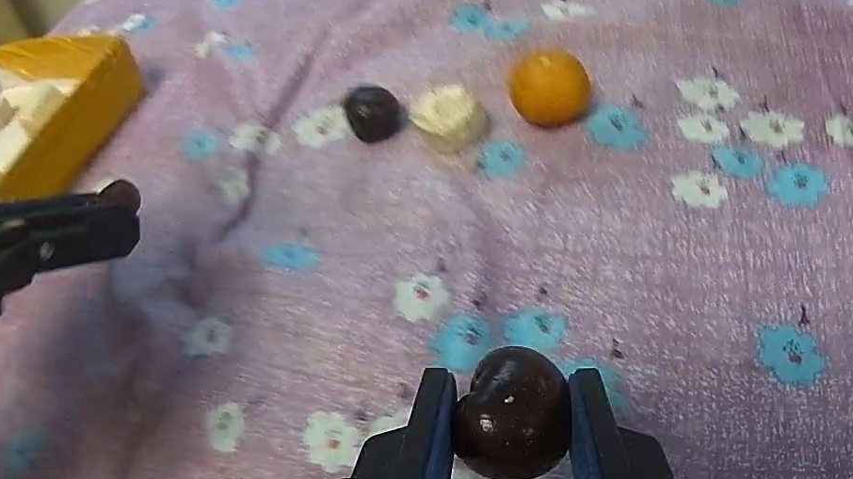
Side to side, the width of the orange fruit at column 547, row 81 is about 3.3 centimetres.
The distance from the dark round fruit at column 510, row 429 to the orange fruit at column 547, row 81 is 14.7 centimetres.
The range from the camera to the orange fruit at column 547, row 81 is 21.6 centimetres.
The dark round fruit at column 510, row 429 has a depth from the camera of 10.5 centimetres.
